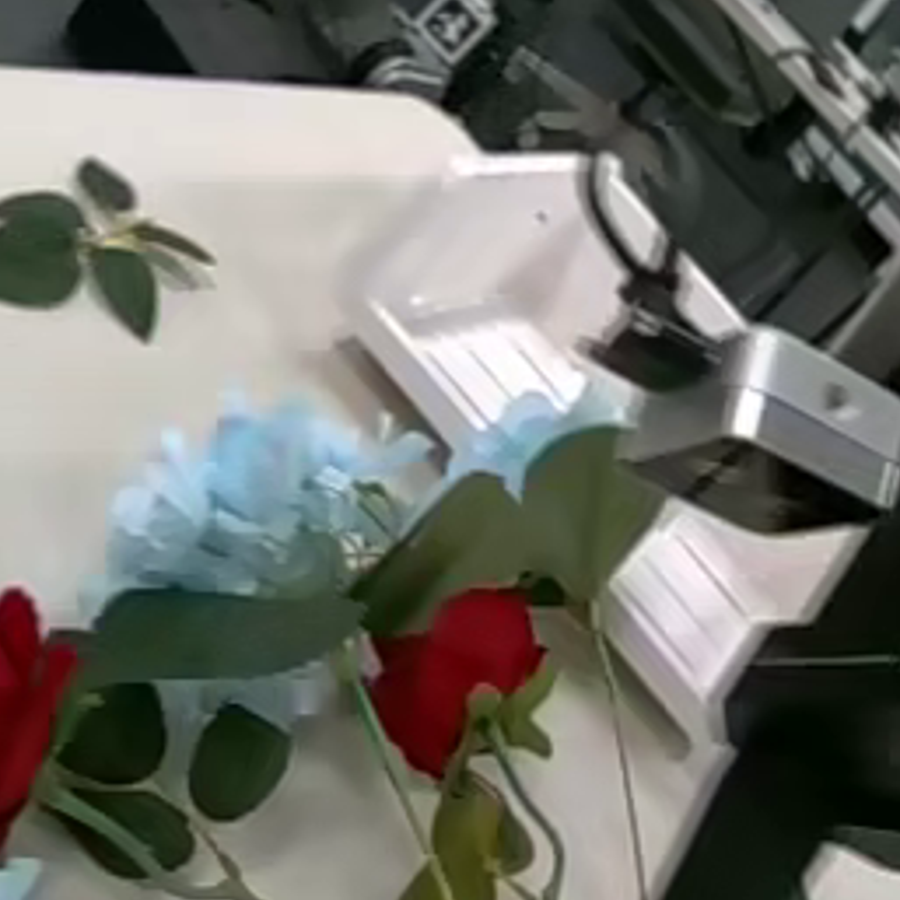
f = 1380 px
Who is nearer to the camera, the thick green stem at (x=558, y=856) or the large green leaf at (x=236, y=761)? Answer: The large green leaf
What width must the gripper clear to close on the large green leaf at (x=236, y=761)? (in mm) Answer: 29 mm
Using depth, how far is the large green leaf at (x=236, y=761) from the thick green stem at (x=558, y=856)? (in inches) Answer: 7.6 in
